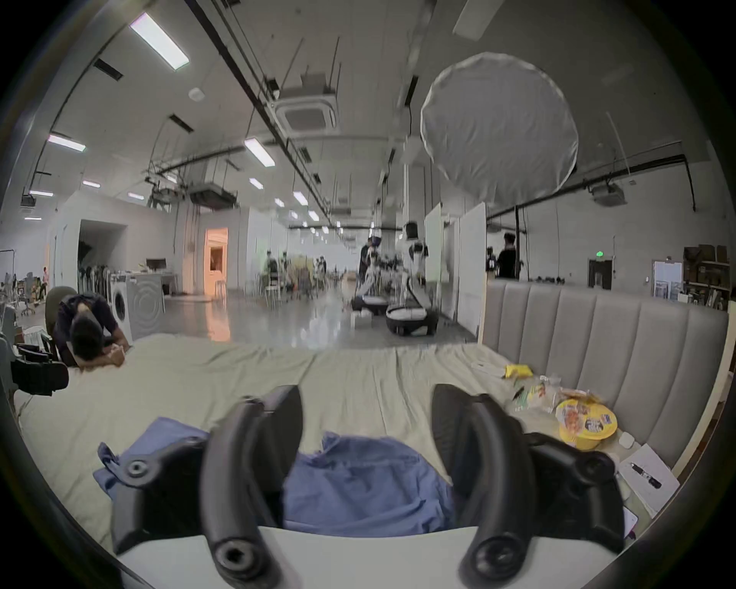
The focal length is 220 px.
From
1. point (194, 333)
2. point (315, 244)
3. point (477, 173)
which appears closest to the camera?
point (477, 173)

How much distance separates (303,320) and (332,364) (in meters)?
3.091

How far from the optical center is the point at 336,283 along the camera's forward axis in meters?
6.932

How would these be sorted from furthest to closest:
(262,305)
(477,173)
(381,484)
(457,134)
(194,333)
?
(262,305)
(194,333)
(477,173)
(457,134)
(381,484)

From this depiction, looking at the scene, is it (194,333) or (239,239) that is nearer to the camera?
(194,333)

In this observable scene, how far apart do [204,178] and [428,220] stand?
697.4cm

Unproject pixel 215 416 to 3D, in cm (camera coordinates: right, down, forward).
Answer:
(-39.8, 31.7, 41.5)

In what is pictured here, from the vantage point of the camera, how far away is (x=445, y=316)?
395.2 centimetres

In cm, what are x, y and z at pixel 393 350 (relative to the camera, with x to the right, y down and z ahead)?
(12.1, 26.9, 102.2)

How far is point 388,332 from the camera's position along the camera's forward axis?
10.084 feet

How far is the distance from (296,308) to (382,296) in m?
2.021

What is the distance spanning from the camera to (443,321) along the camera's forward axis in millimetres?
3599

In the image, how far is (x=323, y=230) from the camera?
7094 mm

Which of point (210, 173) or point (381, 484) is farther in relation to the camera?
point (210, 173)

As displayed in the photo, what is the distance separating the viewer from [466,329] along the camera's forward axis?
3056mm

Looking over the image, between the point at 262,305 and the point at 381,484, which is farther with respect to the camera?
the point at 262,305

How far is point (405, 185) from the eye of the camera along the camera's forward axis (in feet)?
18.989

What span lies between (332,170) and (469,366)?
7690 mm

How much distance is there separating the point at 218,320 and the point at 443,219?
4.833 m

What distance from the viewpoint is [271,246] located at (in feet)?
22.188

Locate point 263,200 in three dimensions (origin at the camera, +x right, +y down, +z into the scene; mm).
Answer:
(-3640, -3261, 6547)

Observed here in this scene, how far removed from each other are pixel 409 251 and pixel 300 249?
5.160m

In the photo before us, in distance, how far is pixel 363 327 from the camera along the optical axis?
3371 mm
